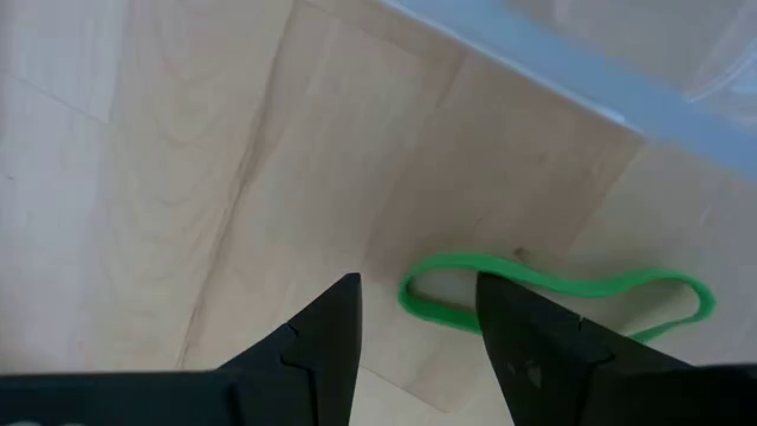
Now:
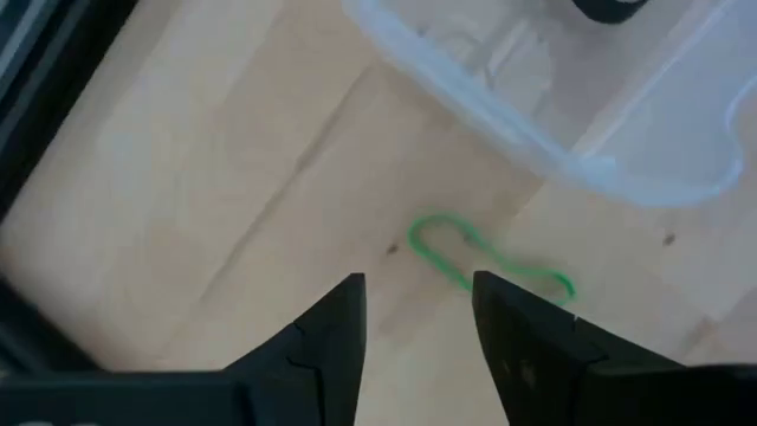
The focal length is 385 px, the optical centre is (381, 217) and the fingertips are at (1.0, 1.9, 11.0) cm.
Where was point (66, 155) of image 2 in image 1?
out of view
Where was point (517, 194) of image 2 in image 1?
[604, 166]
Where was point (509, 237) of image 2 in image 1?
[578, 241]
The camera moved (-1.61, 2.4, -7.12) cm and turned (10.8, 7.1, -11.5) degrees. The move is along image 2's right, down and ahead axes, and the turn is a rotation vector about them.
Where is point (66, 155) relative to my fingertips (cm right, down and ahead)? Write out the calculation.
In image 1: out of view, so can't triangulate
Depth ≈ 20.2 cm
Right of the camera ≈ -16.8 cm
Down from the camera ≈ -3.3 cm
From the fingertips = (right, down, depth) − fingertips = (-16.8, -3.3, 20.2) − (1.0, 1.9, 11.0) = (-17.8, -5.2, 9.2) cm
Between the fingers? no
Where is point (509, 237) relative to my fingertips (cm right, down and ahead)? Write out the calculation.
In image 1: (578, 241)
Lens distortion: small
Corrected for the turn = (578, 241) rotated by (-10.8, -7.1, 11.5) degrees = (512, 346)
Shift in y = 346 − 237 = 109 px
Pixels from centre = 346 − 217 = 129 px
Depth = (focal length × move down − pixels from centre × move ahead) / shift = (385 × 2.4 − 129 × (-7.12)) / 109 = (924 − (-918.48)) / 109 = 1842.48 / 109 = 16.9 cm
Right of the camera = (x − centre x) × depth / focal length = (509 − 381) × 16.9 / 385 = 5.6 cm
Down from the camera = (y − centre y) × depth / focal length = (237 − 217) × 16.9 / 385 = 0.9 cm
From the fingertips = (right, down, depth) − fingertips = (5.6, 0.9, 16.9) − (1.0, 1.9, 11.0) = (4.6, -1.0, 5.9) cm
Between the fingers? no
